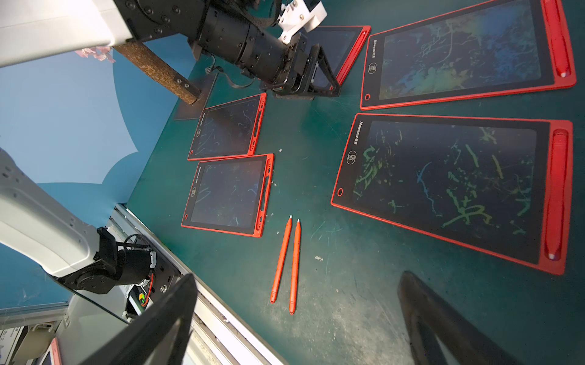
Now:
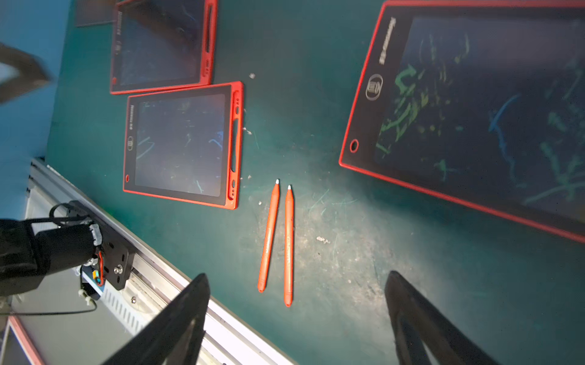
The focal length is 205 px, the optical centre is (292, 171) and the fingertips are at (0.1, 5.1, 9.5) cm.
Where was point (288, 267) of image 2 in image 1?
[293, 280]
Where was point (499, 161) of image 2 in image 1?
[425, 200]
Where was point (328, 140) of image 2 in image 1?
[325, 189]
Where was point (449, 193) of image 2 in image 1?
[398, 222]
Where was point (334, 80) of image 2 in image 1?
[329, 153]
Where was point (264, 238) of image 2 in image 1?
[278, 258]
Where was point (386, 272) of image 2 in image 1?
[363, 282]
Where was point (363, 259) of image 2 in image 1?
[346, 272]
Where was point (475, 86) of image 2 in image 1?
[407, 157]
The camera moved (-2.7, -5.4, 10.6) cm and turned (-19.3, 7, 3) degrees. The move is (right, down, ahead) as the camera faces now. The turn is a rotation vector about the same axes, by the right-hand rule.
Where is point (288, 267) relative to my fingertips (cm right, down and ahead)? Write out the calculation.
Same point in image 1: (293, 280)
Lens distortion: small
With the camera's turn undone = (293, 280) rotated by (19.3, -7, -3) degrees = (272, 203)
Parallax in y = 203 - 267 = -64 px
Pixels from centre = 203 - 171 = 32 px
Depth = (focal length × move down - pixels from centre × move ahead) / parallax = (205 × (-5.4) - 32 × 10.6) / (-64) = (-1107 - 339.2) / (-64) = -1446.2 / (-64) = 22.6 cm
Right of the camera ≈ -0.5 cm
Down from the camera ≈ 9.9 cm
Offset = (right, down, depth) - fingertips = (-0.5, 9.9, 22.6) - (0.1, 5.1, 9.5) = (-0.6, 4.8, 13.1) cm
Would the fingertips close on that exact spot? no
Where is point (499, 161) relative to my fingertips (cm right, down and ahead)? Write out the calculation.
Same point in image 1: (425, 200)
Lens distortion: small
With the camera's turn undone = (425, 200) rotated by (19.3, -7, -3) degrees = (393, 124)
Parallax in x = 393 - 499 = -106 px
Pixels from centre = 393 - 292 = 101 px
Depth = (focal length × move right - pixels from centre × move ahead) / parallax = (205 × (-2.7) - 101 × 10.6) / (-106) = (-553.5 - 1070.6) / (-106) = -1624.1 / (-106) = 15.3 cm
Right of the camera ≈ 15.4 cm
Down from the camera ≈ -0.6 cm
Offset = (right, down, depth) - fingertips = (15.4, -0.6, 15.3) - (0.1, 5.1, 9.5) = (15.3, -5.7, 5.8) cm
Would the fingertips close on that exact spot? no
